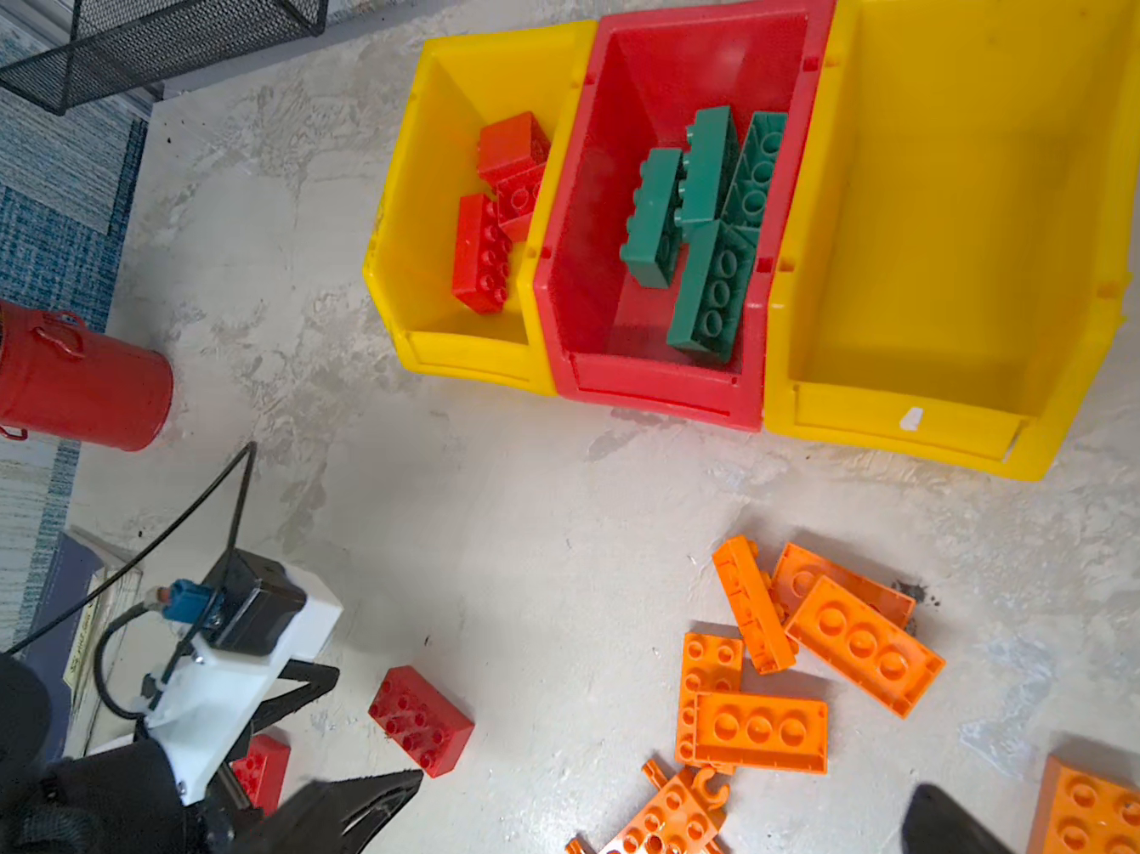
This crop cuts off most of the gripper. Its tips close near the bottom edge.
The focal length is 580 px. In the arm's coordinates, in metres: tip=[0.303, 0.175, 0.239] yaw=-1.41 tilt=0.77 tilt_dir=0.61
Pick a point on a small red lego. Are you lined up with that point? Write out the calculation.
Small red lego: pixel (418, 716)
Spot straight below the gripper: (779, 697)
Offset right in the image ≈ -0.215 m
Offset up in the image ≈ -0.017 m
Image right, in the arm's axes = (cos(yaw), sin(yaw)) = (cos(-1.41), sin(-1.41)) = (0.160, -0.987)
Image up, in the arm's axes = (-sin(yaw), cos(yaw)) = (0.987, 0.160)
Move = offset right * image right + offset up * image up = -0.215 * (0.160, -0.987) + (-0.017) * (0.987, 0.160) = (-0.051, 0.209) m
Goal = tip + move = (0.303, 0.175) + (-0.051, 0.209) = (0.252, 0.384) m
Length of the move = sqrt((-0.051)^2 + 0.209^2) = 0.215 m
Lined up (within 0.02 m)? 0.215 >= 0.02, so no
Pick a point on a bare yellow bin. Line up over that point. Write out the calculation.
Bare yellow bin: pixel (945, 313)
Spot straight below the gripper: (779, 697)
Offset right in the image ≈ 0.091 m
Offset up in the image ≈ 0.177 m
Image right, in the arm's axes = (cos(yaw), sin(yaw)) = (cos(-1.41), sin(-1.41)) = (0.160, -0.987)
Image up, in the arm's axes = (-sin(yaw), cos(yaw)) = (0.987, 0.160)
Move = offset right * image right + offset up * image up = 0.091 * (0.160, -0.987) + 0.177 * (0.987, 0.160) = (0.189, -0.061) m
Goal = tip + move = (0.303, 0.175) + (0.189, -0.061) = (0.492, 0.114) m
Length of the move = sqrt(0.189^2 + (-0.061)^2) = 0.199 m
Already lined up (within 0.02 m)? 0.199 >= 0.02, so no
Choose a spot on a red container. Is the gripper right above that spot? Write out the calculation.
Red container: pixel (678, 61)
Spot straight below the gripper: (779, 697)
Offset right in the image ≈ -0.025 m
Offset up in the image ≈ 0.305 m
Image right, in the arm's axes = (cos(yaw), sin(yaw)) = (cos(-1.41), sin(-1.41)) = (0.160, -0.987)
Image up, in the arm's axes = (-sin(yaw), cos(yaw)) = (0.987, 0.160)
Move = offset right * image right + offset up * image up = -0.025 * (0.160, -0.987) + 0.305 * (0.987, 0.160) = (0.297, 0.073) m
Goal = tip + move = (0.303, 0.175) + (0.297, 0.073) = (0.600, 0.248) m
Length of the move = sqrt(0.297^2 + 0.073^2) = 0.306 m
Lined up (within 0.02 m)? 0.306 >= 0.02, so no
